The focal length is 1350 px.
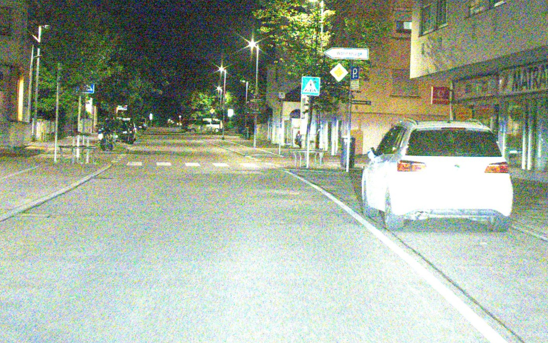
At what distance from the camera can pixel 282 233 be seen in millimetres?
18935

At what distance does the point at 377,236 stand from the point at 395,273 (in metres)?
4.34

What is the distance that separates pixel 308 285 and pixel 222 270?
152 cm

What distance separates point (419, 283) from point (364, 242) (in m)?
4.39

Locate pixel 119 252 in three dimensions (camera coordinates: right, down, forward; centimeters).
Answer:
(-182, 95, 1603)

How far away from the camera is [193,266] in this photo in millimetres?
14678

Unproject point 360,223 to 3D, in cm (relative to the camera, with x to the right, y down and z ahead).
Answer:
(132, 79, 2068)

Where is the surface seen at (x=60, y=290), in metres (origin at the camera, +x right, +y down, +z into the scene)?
(-1.95, 1.08, 12.43)

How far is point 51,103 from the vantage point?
7963 cm

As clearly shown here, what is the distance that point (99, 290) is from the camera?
12556 millimetres

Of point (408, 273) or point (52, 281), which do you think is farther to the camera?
point (408, 273)

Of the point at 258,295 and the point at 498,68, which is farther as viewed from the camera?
the point at 498,68

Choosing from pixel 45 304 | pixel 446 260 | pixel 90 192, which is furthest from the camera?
pixel 90 192

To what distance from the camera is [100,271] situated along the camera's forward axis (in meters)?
14.0

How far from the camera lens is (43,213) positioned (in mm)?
22963

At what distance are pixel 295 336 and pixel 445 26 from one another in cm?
3382

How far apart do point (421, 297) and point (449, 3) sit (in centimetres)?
3153

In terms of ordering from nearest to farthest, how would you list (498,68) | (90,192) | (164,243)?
(164,243)
(90,192)
(498,68)

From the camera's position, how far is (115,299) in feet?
38.8

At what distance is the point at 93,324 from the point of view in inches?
414

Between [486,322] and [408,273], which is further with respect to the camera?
[408,273]

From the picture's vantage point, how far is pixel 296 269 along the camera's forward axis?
567 inches

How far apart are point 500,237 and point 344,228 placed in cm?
248
